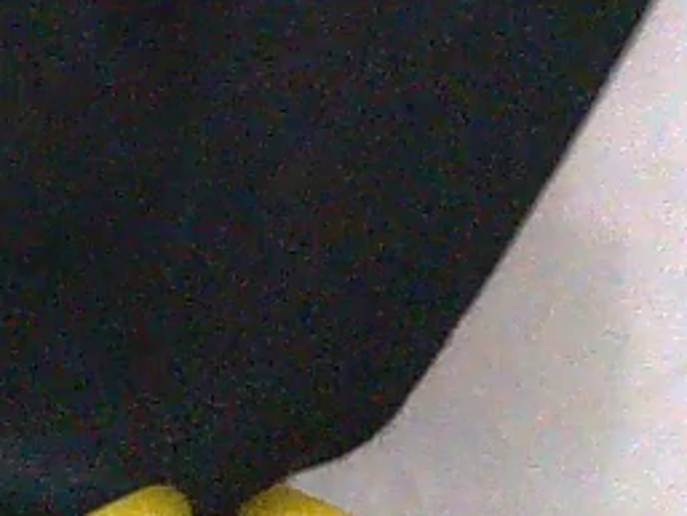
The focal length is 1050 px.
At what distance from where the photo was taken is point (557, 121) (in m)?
0.180

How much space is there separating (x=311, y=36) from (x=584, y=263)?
0.196 feet

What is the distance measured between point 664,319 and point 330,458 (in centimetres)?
6.1

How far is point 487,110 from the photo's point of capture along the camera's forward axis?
0.176 m

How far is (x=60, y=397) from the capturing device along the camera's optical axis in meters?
0.181

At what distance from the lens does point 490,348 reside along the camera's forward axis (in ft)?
0.613

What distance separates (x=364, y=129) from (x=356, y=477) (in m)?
0.063

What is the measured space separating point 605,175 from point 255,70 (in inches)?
2.39

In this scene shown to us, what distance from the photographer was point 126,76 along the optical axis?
0.567 feet

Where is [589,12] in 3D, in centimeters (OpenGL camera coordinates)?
(4.0, 4.1, -17.5)

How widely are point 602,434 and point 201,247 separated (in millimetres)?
74

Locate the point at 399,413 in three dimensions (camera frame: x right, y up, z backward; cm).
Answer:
(0.9, -2.7, -19.0)

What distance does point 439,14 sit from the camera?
17.0cm

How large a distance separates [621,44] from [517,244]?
37 millimetres

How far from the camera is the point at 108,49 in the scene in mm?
172

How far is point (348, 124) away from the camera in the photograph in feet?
0.559

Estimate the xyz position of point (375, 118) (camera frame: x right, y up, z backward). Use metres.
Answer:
(0.005, 0.023, -0.171)

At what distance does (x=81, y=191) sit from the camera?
0.578 ft
